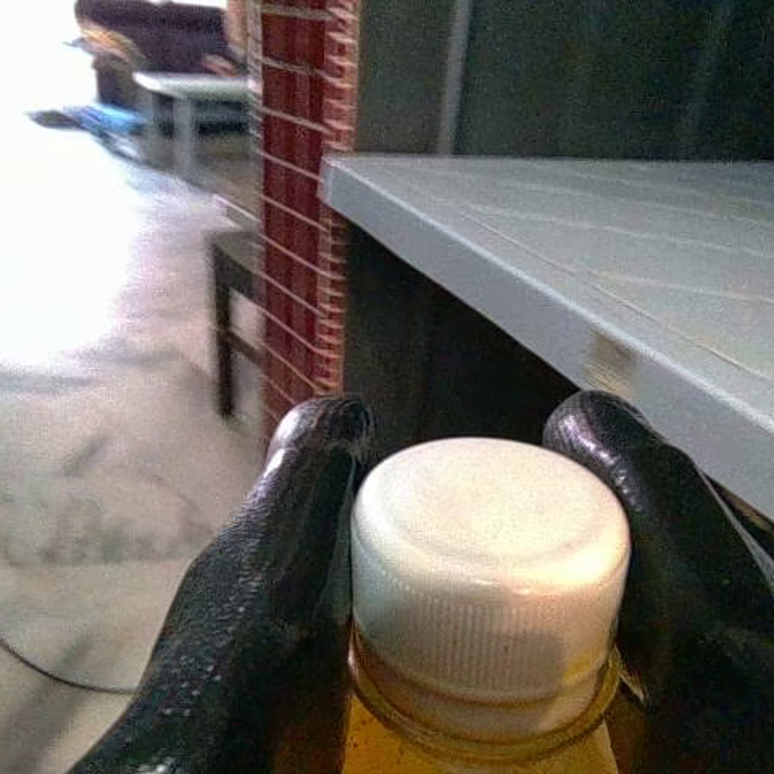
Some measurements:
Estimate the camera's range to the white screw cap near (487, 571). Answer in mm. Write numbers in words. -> sixty millimetres
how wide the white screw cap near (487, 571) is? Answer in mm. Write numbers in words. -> twenty-seven millimetres
